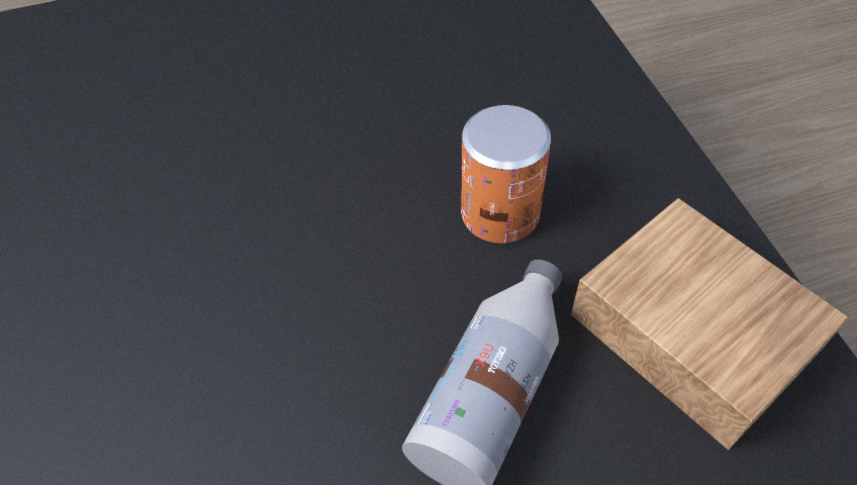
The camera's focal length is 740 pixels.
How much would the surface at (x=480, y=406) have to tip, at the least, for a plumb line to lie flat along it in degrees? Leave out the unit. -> 77
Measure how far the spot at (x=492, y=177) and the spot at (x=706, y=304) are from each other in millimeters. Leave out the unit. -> 196
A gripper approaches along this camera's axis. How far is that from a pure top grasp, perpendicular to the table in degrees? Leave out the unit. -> 36
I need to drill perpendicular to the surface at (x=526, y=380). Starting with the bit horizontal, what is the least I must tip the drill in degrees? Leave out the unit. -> 37
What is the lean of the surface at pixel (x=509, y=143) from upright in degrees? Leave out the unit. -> 90
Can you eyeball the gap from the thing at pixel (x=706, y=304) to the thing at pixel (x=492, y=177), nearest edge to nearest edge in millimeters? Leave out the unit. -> 83
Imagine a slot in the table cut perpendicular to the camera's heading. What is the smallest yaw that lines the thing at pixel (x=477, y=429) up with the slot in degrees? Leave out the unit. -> 63
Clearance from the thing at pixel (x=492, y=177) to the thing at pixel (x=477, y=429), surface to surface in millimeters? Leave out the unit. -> 47
